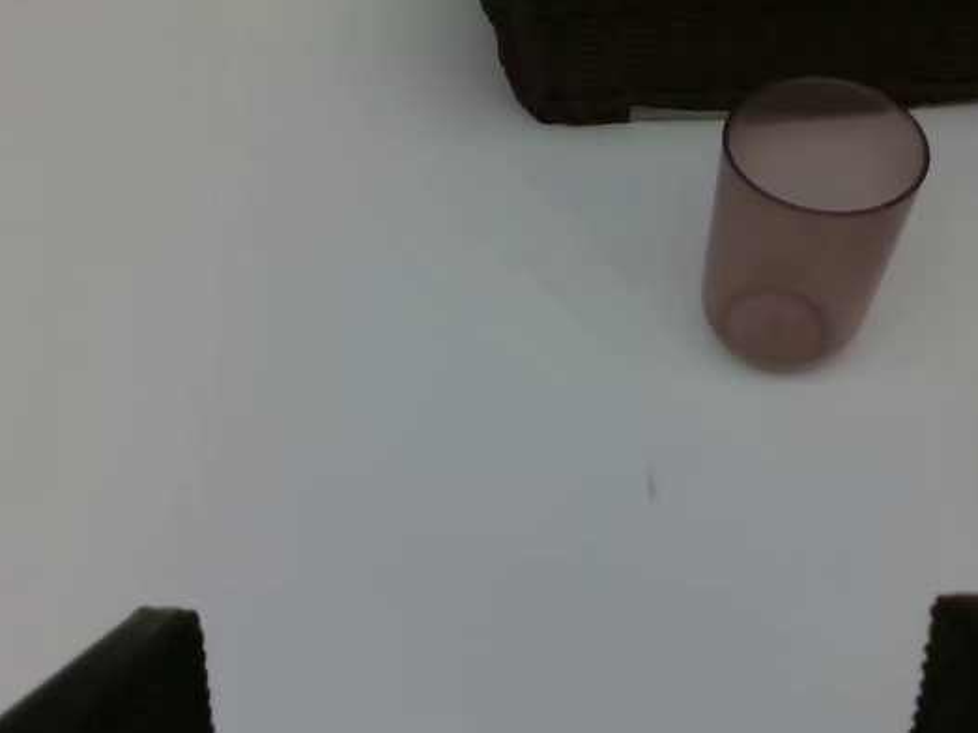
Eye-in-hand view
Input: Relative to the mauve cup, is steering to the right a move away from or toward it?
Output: toward
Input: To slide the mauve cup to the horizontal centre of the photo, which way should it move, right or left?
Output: left
